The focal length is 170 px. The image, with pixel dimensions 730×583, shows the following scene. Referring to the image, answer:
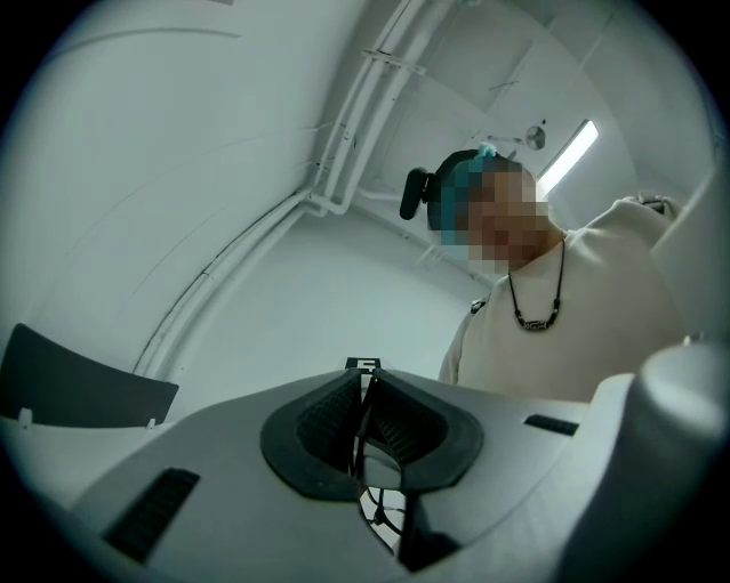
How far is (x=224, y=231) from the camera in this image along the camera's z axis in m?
0.769

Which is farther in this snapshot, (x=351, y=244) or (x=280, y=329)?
(x=351, y=244)

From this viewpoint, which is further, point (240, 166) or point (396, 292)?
point (396, 292)

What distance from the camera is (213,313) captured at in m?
0.819

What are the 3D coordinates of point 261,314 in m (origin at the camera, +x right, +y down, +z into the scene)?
(-0.680, 0.153, 1.026)

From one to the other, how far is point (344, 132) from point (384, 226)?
1.225 metres

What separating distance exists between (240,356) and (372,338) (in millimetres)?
913

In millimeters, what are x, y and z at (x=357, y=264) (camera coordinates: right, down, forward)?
(-76, -262, 1618)

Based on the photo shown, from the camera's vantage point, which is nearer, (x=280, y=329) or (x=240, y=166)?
(x=240, y=166)

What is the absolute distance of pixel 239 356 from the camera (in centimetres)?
85.1

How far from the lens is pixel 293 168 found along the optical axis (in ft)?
3.641

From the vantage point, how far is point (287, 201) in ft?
4.110

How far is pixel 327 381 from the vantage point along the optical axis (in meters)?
0.086

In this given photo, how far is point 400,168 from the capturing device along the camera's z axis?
5.490ft

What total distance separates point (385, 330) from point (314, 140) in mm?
1730

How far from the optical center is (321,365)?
1.051 metres

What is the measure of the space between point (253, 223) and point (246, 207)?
0.533 ft

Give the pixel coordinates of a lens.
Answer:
(383, 476)
